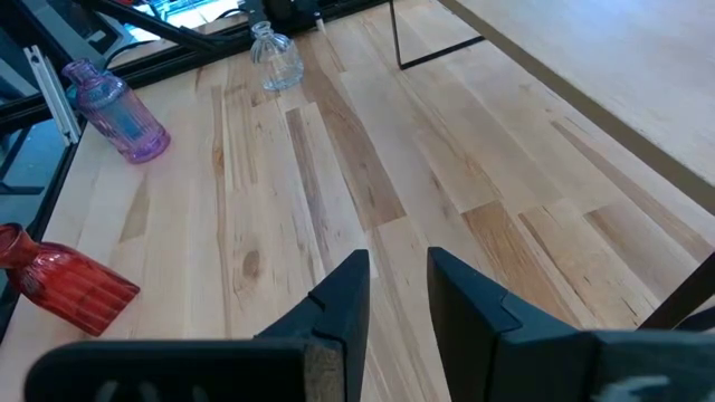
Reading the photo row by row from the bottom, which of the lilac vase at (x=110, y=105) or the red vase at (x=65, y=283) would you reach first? the red vase
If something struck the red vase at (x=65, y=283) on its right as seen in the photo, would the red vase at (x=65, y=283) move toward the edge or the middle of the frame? the edge
